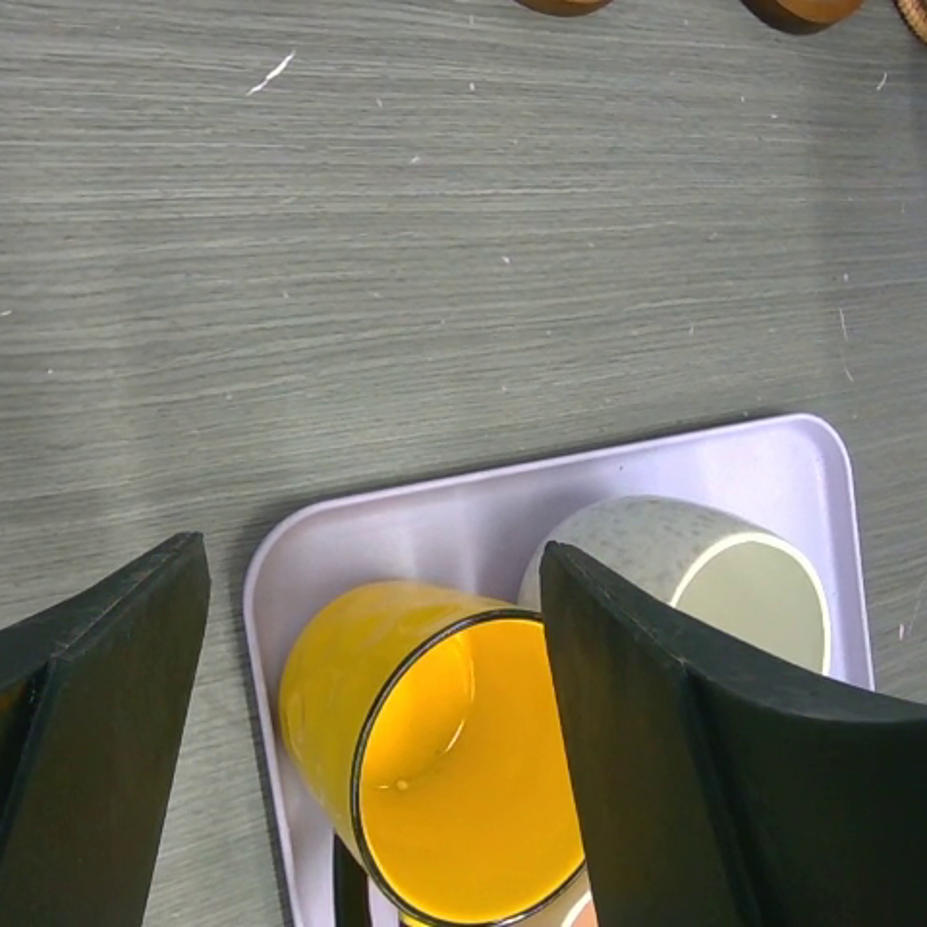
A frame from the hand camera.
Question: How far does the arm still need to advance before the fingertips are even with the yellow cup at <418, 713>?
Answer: 2.4 cm

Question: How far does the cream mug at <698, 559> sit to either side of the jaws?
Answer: Right 9.9 cm

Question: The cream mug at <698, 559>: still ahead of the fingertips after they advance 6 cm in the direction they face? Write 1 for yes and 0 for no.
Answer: 0

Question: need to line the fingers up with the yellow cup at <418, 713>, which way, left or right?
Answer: Right

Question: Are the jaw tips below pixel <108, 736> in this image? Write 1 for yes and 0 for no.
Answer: 0

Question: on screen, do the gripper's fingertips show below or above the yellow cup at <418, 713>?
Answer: Above

